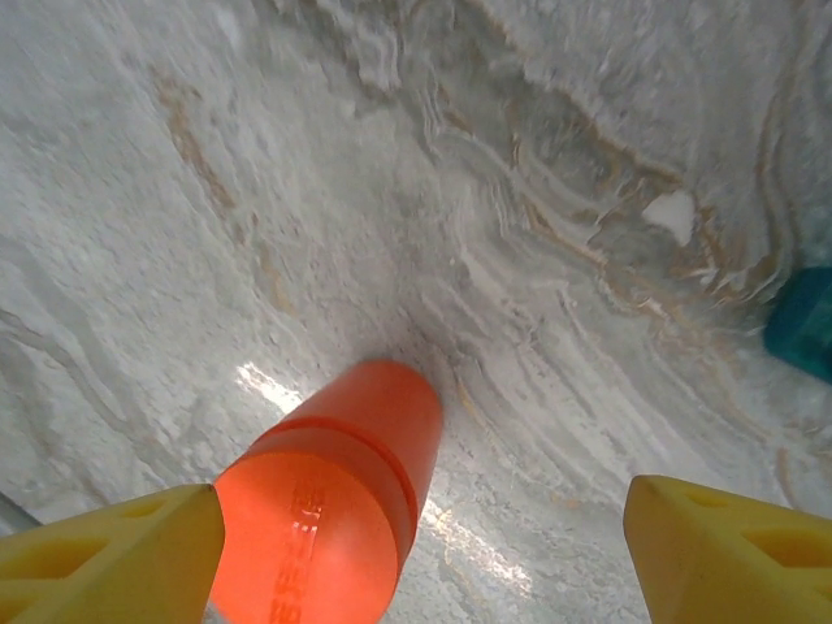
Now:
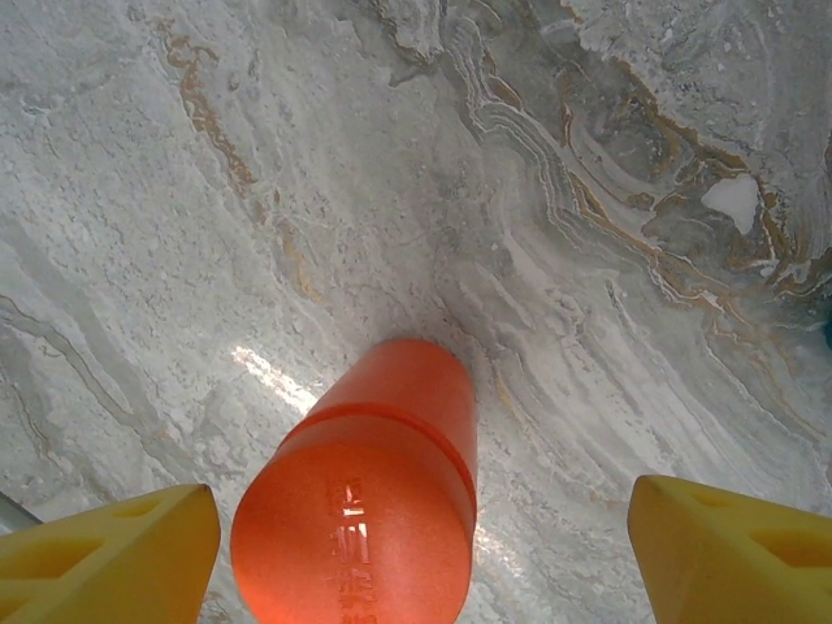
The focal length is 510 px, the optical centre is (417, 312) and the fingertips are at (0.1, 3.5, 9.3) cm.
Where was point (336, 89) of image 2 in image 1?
[306, 121]
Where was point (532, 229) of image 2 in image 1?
[486, 244]
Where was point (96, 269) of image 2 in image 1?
[94, 288]
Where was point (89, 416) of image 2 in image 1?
[86, 424]
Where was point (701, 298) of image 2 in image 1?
[646, 306]
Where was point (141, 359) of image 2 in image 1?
[133, 370]
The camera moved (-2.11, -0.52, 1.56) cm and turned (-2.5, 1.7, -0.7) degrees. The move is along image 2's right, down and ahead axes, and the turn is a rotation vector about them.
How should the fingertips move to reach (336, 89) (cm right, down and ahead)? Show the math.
Same point in image 1: (306, 121)
Lens distortion: small
Corrected for the turn = (306, 121) rotated by (2.5, -1.7, 0.7) degrees = (290, 92)
Disparity in x = 290 - 336 = -46 px
Pixels from centre = 290 - 417 = -127 px
Depth = (focal length * move right - pixels from centre * move ahead) / disparity = (510 * (-2.11) - (-127) * 1.56) / (-46) = (-1076.1 - (-198.12)) / (-46) = -877.98 / (-46) = 19.1 cm
Right of the camera = (x - centre x) * depth / focal length = (336 - 417) * 19.1 / 510 = -3.0 cm
Down from the camera = (y - centre y) * depth / focal length = (89 - 312) * 19.1 / 510 = -8.4 cm
Offset = (right, down, depth) - fingertips = (-3.0, -8.4, 19.1) - (0.1, 3.5, 9.3) = (-3.1, -11.9, 9.8) cm
If I closed now, would that point be between the fingertips? no
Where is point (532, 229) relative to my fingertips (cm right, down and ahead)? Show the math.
Same point in image 1: (486, 244)
Lens distortion: small
Corrected for the turn = (486, 244) rotated by (2.5, -1.7, 0.7) degrees = (472, 222)
Disparity in x = 472 - 532 = -60 px
Pixels from centre = 472 - 417 = 55 px
Depth = (focal length * move right - pixels from centre * move ahead) / disparity = (510 * (-2.11) - 55 * 1.56) / (-60) = (-1076.1 - 85.8) / (-60) = -1161.9 / (-60) = 19.4 cm
Right of the camera = (x - centre x) * depth / focal length = (532 - 417) * 19.4 / 510 = 4.4 cm
Down from the camera = (y - centre y) * depth / focal length = (229 - 312) * 19.4 / 510 = -3.2 cm
Offset = (right, down, depth) - fingertips = (4.4, -3.2, 19.4) - (0.1, 3.5, 9.3) = (4.3, -6.7, 10.1) cm
If I closed now, would that point be between the fingertips? no
